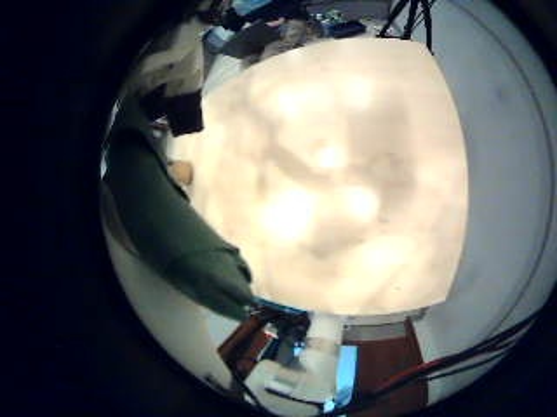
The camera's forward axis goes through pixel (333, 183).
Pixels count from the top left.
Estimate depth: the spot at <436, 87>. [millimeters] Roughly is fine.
219 mm.

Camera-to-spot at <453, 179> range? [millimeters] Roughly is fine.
222 mm.

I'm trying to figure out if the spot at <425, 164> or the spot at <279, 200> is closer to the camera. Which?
The spot at <425, 164>.

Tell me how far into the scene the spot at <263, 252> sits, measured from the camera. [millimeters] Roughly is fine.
289 mm.

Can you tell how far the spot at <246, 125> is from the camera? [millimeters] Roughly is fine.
292 mm.

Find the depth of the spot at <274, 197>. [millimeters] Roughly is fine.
281 mm.

